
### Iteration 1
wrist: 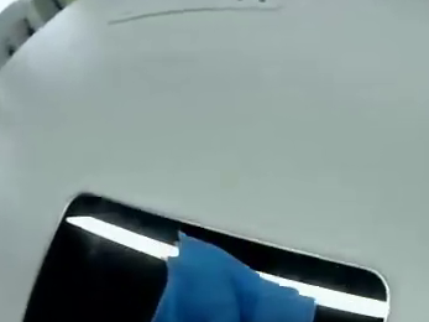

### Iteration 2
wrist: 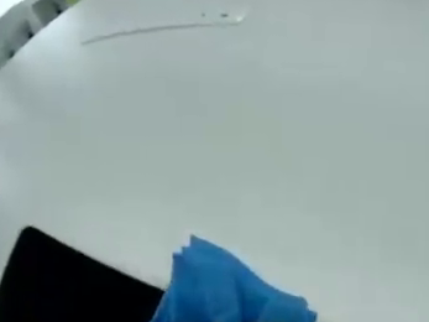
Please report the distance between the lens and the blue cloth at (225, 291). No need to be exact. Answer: Roughly 4 inches.
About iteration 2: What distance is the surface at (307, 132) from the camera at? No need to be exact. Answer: About 7 inches.
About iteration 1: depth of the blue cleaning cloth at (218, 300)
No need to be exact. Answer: The depth is 4 inches.
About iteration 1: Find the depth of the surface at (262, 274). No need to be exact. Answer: Its depth is about 5 inches.
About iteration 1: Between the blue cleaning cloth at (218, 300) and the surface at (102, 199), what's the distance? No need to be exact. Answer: Just about 5 inches.
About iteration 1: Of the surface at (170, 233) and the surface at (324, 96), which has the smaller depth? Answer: Closer: the surface at (170, 233)
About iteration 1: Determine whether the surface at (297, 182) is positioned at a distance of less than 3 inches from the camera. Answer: no
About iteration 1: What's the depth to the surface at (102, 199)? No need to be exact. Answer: Somewhere near 7 inches.
